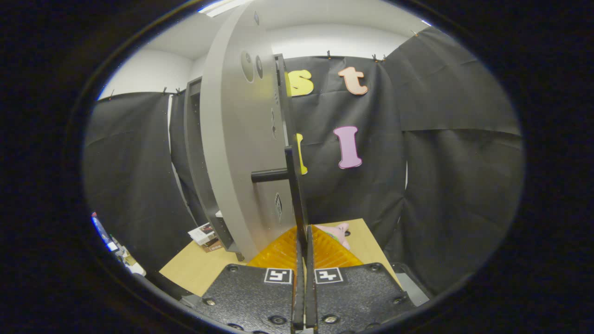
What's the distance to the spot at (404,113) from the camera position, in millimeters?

approximately 778 millimeters

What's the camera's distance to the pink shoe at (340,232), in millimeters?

approximately 720 millimeters

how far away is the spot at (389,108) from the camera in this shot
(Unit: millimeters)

approximately 852 millimeters

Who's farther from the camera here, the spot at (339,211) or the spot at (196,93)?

the spot at (339,211)

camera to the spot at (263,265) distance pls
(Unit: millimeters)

approximately 79 millimeters

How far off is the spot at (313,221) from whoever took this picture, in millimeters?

approximately 1075 millimeters

